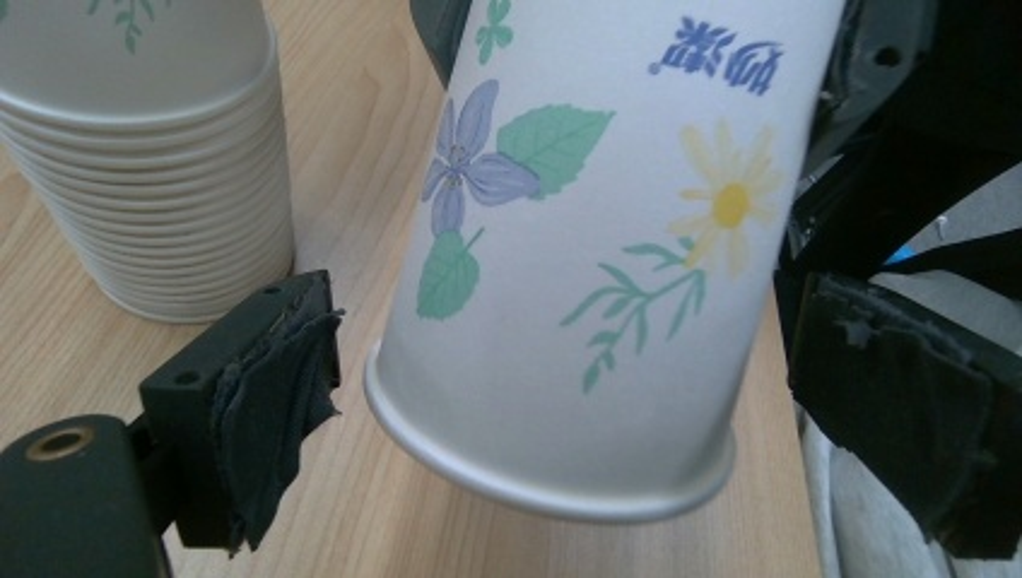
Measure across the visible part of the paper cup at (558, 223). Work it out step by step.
Actual span ≈ 5.3 cm
Endpoints: (423, 191), (769, 275)
Apparent span = √((769 − 423)² + (275 − 191)²) = 356 px
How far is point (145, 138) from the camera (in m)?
0.12
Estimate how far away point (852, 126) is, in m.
0.08
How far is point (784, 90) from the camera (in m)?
0.07
